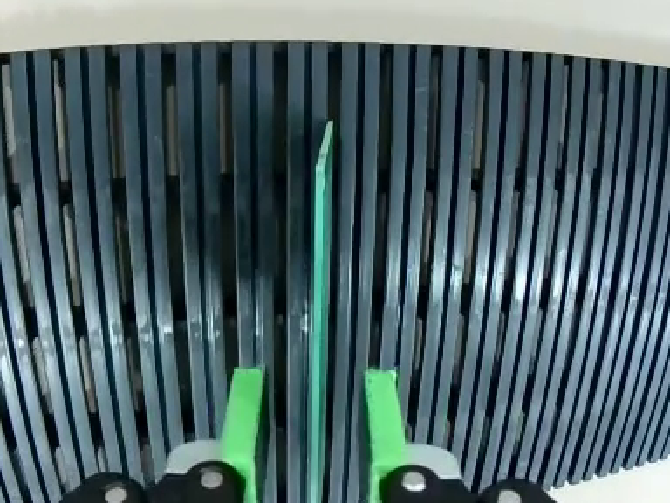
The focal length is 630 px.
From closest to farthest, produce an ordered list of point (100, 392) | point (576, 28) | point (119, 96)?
point (119, 96) → point (100, 392) → point (576, 28)

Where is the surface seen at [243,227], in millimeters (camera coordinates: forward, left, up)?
(182, 27, 7)

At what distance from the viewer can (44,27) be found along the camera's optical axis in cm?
17.2

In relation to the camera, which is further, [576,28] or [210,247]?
[576,28]

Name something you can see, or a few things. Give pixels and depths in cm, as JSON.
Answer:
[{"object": "black rack", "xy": [7, 255], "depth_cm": 16.8}]

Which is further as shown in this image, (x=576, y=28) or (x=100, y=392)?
(x=576, y=28)

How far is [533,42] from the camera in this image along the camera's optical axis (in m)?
0.209

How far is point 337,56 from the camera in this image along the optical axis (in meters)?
0.177

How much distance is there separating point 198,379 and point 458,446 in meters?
0.103

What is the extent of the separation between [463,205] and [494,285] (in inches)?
1.26

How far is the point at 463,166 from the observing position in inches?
7.66

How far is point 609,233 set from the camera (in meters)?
0.215

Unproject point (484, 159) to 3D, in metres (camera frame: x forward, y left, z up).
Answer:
(0.196, -0.048, 0.029)

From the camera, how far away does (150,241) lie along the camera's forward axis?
0.592 ft

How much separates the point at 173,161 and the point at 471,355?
12.2 cm

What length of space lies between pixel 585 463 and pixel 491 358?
83 millimetres

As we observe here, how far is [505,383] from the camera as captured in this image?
225 mm

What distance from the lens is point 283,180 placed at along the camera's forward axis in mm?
184
